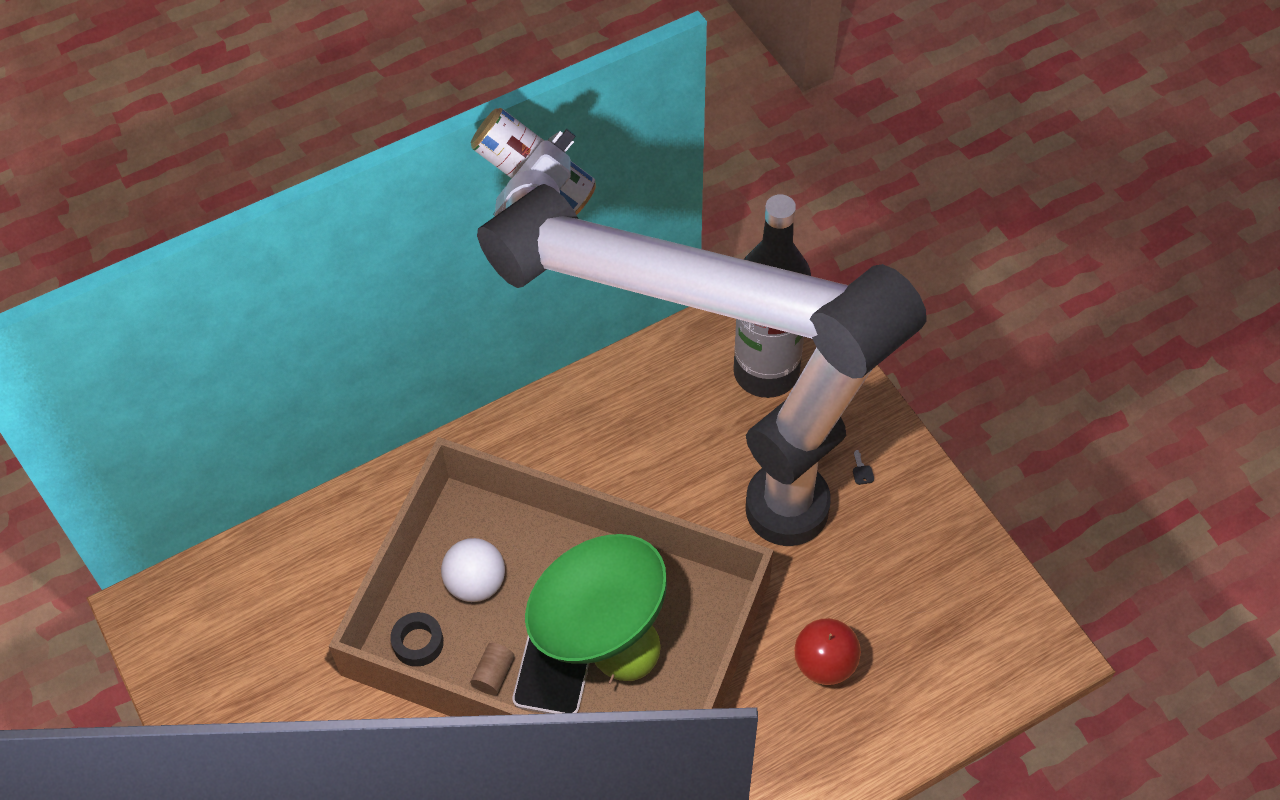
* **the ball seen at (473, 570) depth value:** 178 cm
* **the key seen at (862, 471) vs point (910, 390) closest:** the key seen at (862, 471)
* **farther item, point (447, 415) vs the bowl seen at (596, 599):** point (447, 415)
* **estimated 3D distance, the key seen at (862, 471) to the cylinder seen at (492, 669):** 47 cm
